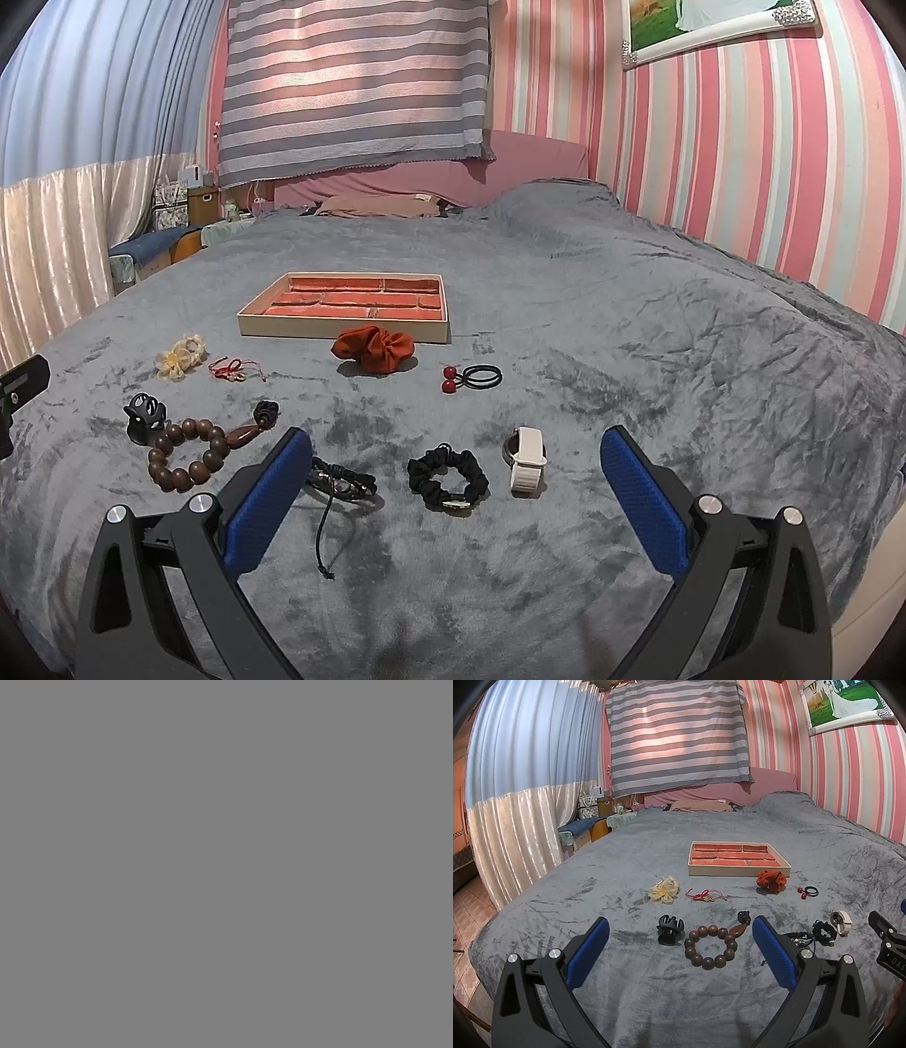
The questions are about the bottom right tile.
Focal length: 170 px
- Report the depth value at the bedside cabinet seen at (595, 827). No need to be exact.
- 1931 mm
- For this image, determine the depth of the brick-patterned tray seen at (739, 871). No need to be exact.
- 499 mm
- Which is further off, the cream flower clip seen at (664, 889) or the spot at (698, 801)?
- the spot at (698, 801)
- From this vantage point, how far off is the spot at (636, 909)? No need to be exact.
- 384 mm
- Would you say the spot at (772, 782) lies more than 900 mm from where the camera is? Write 1 for yes and 0 for no.
- 1
- So how far is the bedside cabinet seen at (595, 827) from the spot at (698, 801)? No need to be exact.
- 1286 mm
